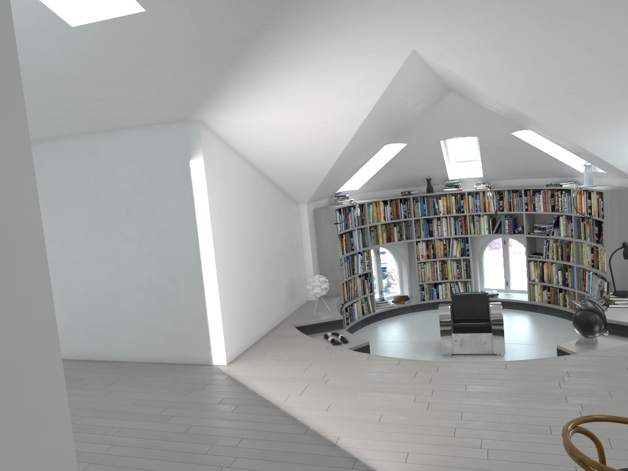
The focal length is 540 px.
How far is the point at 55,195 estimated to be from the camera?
248 inches

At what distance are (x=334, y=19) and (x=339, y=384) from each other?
3.18 m

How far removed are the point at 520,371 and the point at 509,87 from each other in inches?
100

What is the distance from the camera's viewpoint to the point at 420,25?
3.96m

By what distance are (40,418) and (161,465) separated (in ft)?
4.81

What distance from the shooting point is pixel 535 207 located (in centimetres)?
864

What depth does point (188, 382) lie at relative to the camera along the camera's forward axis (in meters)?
5.44

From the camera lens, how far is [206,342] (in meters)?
5.87

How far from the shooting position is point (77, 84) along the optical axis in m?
5.00

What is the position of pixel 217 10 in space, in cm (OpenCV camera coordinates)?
(-69, -149, 390)

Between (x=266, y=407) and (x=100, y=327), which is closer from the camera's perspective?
(x=266, y=407)

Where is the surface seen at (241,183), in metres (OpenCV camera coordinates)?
(-0.85, -0.42, 6.40)

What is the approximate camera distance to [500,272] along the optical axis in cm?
3134

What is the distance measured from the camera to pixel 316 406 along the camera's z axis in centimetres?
463

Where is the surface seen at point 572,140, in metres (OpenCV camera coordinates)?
(2.69, -0.82, 5.66)

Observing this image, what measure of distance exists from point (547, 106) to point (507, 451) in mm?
3050

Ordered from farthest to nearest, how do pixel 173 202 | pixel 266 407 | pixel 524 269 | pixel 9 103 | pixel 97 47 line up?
pixel 524 269 > pixel 173 202 > pixel 266 407 > pixel 97 47 > pixel 9 103

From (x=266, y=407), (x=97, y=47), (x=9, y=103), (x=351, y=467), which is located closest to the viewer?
(x=9, y=103)

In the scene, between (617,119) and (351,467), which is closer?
(351,467)

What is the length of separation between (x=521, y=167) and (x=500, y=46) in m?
4.98

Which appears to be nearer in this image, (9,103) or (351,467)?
(9,103)

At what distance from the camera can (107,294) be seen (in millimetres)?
6224

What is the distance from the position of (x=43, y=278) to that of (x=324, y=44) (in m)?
2.65
